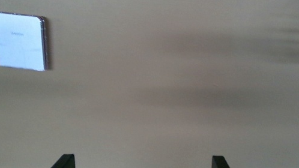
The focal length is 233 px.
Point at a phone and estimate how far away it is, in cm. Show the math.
Pixel: (20, 41)
Edges: (19, 14), (22, 68)
Size in pixels = √((22 - 19)² + (68 - 14)²) = 54 px
True size ≈ 8.7 cm
Distance from the camera = focal length · true size / size in pixels = 233 · 8.7 / 54 = 37.5 cm
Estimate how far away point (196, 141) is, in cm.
43.0
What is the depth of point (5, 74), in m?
0.392
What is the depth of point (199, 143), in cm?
43.1
